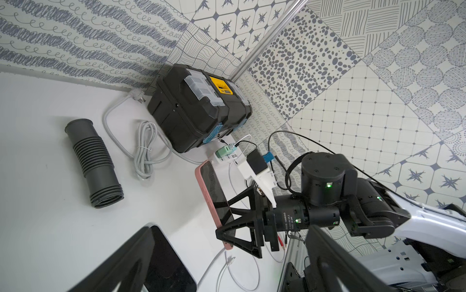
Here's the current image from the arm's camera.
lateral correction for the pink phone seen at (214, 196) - left
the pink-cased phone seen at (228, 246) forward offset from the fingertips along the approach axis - 12 centimetres
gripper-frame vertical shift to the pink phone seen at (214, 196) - 11 centimetres down
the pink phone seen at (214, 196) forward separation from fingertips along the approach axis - 15 centimetres
